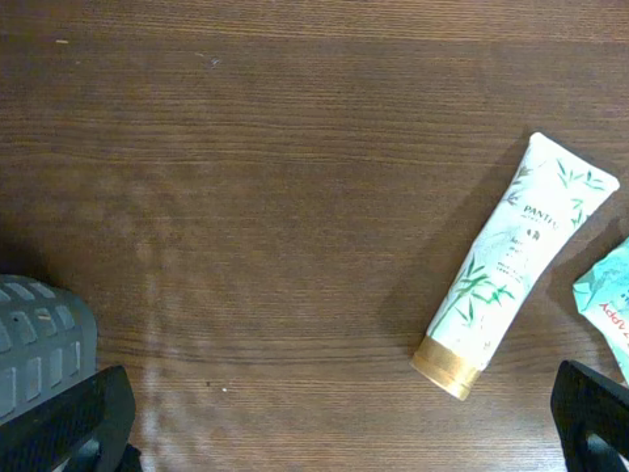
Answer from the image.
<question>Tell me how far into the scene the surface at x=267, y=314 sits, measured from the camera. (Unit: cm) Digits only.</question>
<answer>35.1</answer>
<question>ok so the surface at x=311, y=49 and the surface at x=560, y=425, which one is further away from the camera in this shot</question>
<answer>surface at x=311, y=49</answer>
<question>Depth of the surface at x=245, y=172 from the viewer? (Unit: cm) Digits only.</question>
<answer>35.5</answer>
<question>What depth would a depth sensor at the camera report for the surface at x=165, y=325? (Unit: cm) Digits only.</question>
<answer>35.6</answer>
